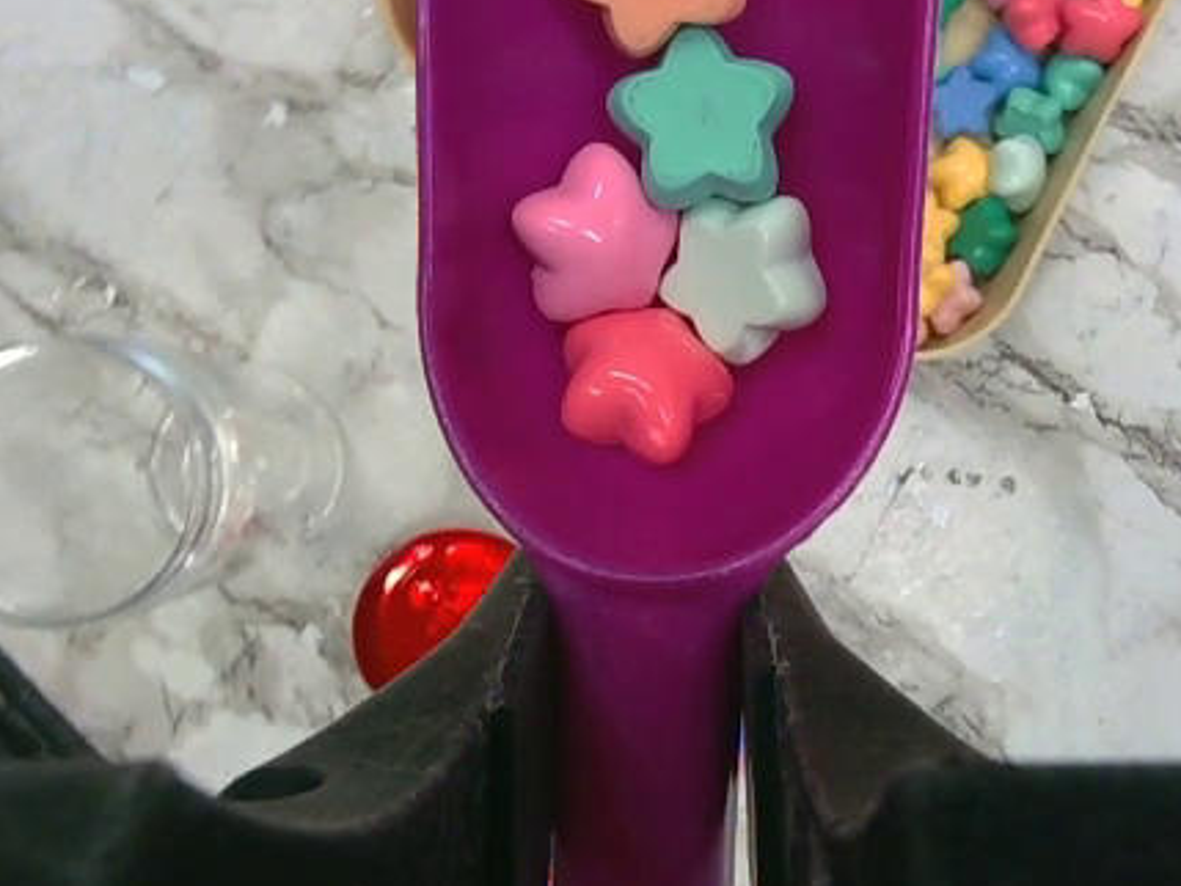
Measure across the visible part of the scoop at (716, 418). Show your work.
True size ≈ 5.3 cm
Endpoints: (441, 418), (890, 418)
Size in the image = 890 − 441 = 449 px
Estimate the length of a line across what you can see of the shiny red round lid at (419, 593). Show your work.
True size ≈ 5.4 cm
Endpoints: (356, 657), (481, 532)
Size in the image = √((481 − 356)² + (657 − 532)²) = 177 px
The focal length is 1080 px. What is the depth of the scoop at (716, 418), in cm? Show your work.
Distance = focal length × true size ÷ size in the image = 1080 × 5.3 ÷ 449 = 12.7 cm
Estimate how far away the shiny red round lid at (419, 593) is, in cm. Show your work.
Distance = focal length × true size ÷ size in the image = 1080 × 5.4 ÷ 177 = 32.9 cm
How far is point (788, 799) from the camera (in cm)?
7.8
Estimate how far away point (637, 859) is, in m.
0.128
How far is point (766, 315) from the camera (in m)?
0.141
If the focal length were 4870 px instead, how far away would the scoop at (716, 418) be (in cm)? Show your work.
Distance = focal length × true size ÷ size in the image = 4870 × 5.3 ÷ 449 = 57.5 cm
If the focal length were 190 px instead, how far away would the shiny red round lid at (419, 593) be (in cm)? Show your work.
Distance = focal length × true size ÷ size in the image = 190 × 5.4 ÷ 177 = 5.8 cm
